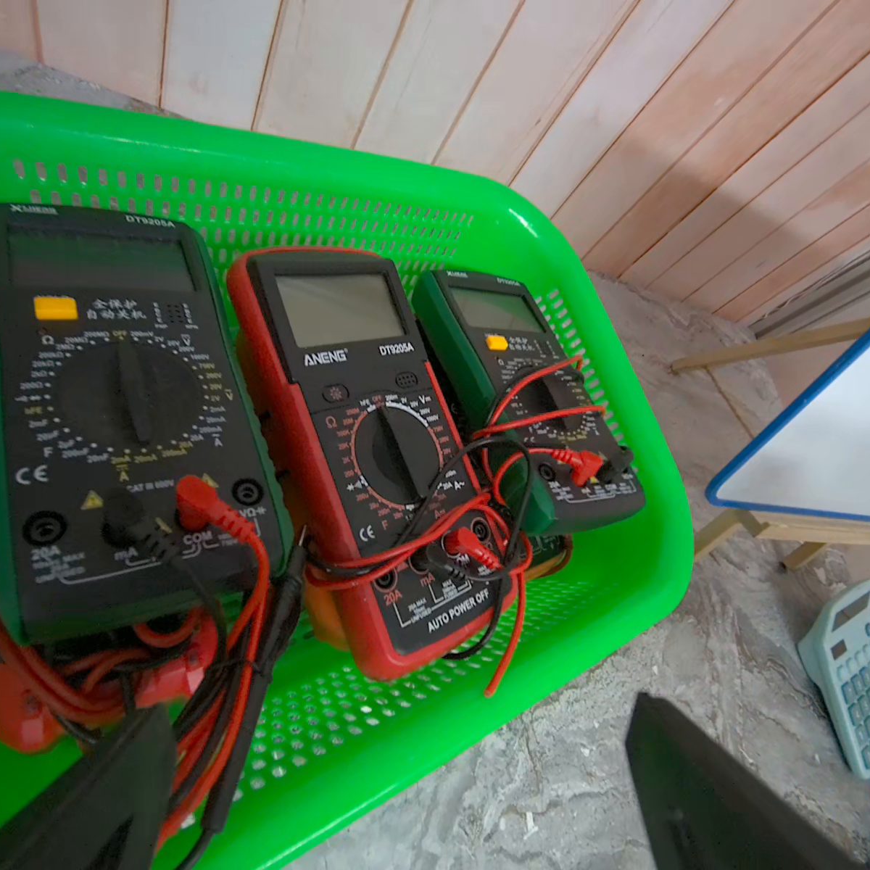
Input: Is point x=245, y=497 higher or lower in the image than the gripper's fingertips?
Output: higher
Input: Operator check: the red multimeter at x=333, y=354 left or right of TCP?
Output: left
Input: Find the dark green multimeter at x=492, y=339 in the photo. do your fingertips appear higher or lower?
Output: lower
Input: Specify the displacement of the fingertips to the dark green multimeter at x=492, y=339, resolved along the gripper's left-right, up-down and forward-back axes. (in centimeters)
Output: 5.2 right, 1.4 up, 20.7 forward
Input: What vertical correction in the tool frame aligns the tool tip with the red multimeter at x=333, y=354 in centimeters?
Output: 2.4 up
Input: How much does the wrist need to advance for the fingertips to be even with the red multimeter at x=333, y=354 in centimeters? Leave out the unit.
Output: 14.8
